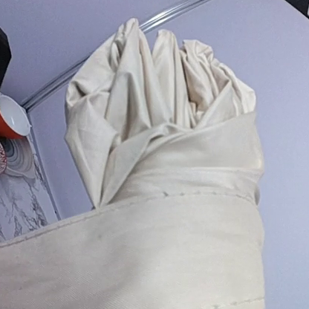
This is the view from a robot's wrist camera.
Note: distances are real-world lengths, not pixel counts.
The estimated distance from the point at 10,75 to the point at 71,33 is 9 in.
Looking at the point at 279,257 and the point at 29,26, what sits nearer the lens is the point at 279,257.
Between the point at 10,75 and the point at 115,159, the one more in the foreground is the point at 115,159.
The point at 203,34 appears at a camera distance of 30 in.
